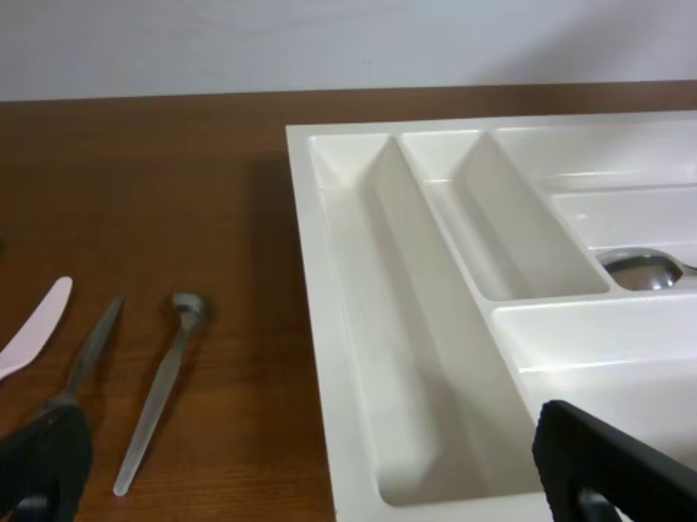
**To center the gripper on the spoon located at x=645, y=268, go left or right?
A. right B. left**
A.

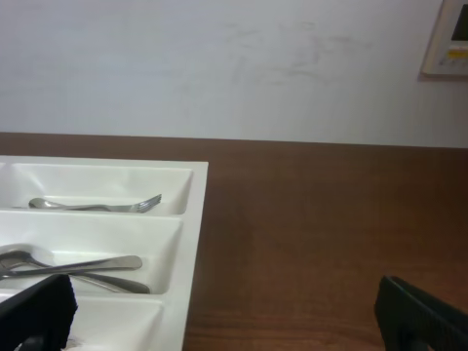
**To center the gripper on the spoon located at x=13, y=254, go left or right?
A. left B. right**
A.

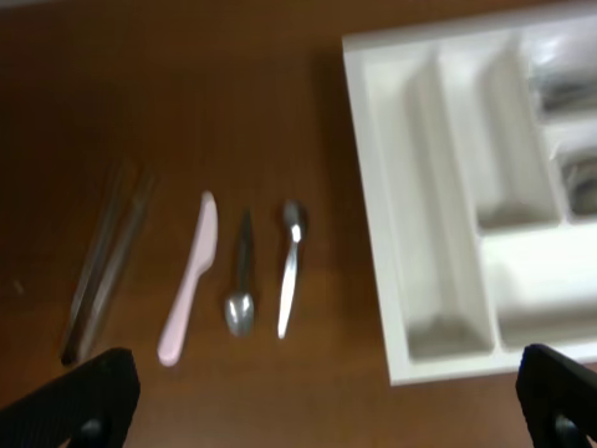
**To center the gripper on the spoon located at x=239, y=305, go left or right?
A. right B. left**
B.

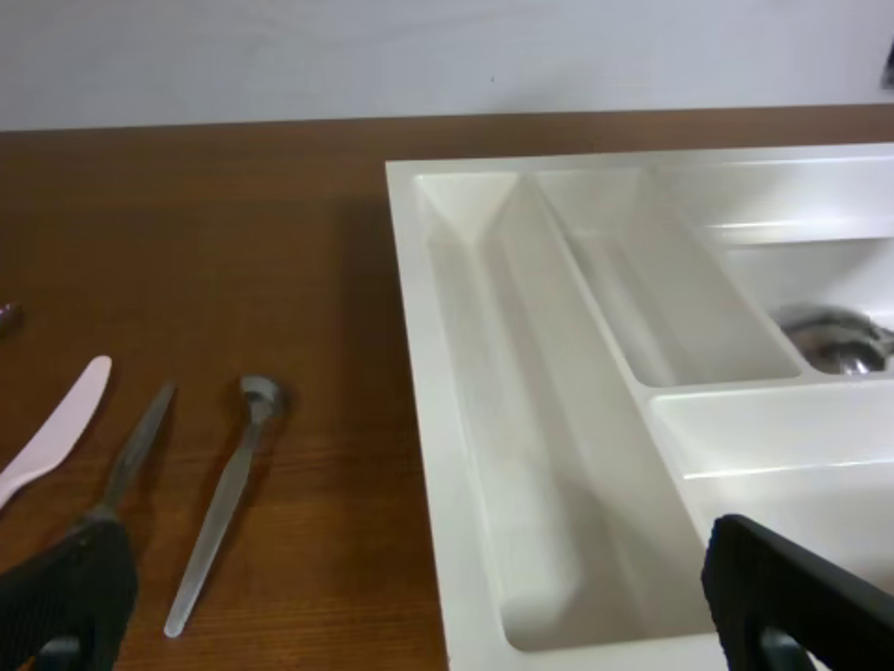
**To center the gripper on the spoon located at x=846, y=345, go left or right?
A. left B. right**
B.

